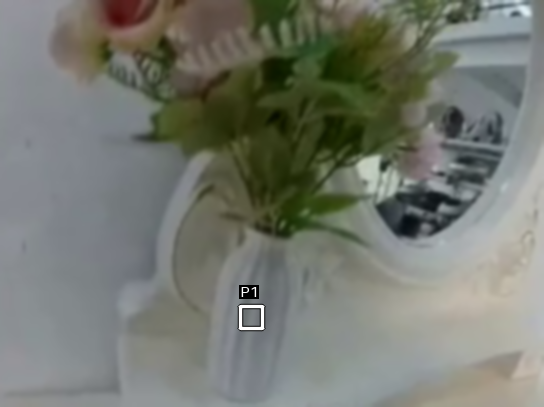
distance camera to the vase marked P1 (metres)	0.226
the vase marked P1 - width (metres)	0.054
